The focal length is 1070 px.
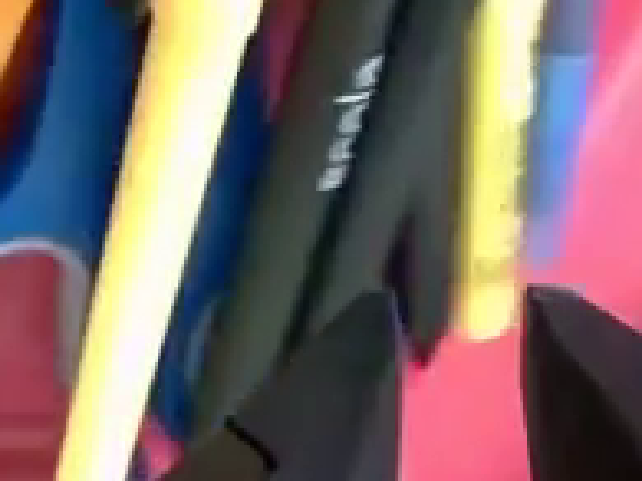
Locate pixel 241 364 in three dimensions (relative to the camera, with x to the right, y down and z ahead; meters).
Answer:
(-0.011, 0.017, 0.152)

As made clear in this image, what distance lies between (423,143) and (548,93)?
22 mm

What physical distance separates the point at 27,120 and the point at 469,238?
6.8cm

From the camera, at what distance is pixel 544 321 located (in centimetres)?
9.6

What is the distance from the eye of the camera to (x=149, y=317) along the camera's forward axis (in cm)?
13.4

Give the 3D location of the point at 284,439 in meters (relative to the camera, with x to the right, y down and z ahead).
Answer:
(-0.002, 0.013, 0.073)

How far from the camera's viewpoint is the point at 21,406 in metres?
0.154

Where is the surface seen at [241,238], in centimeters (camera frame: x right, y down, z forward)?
(-1.1, 0.0, 14.6)

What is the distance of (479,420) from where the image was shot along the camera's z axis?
0.197m

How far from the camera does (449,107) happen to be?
14.3 centimetres

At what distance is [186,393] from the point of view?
6.15 inches

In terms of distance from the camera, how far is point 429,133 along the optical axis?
0.143m

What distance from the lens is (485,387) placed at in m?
0.195

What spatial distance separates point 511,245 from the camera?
16.3 centimetres
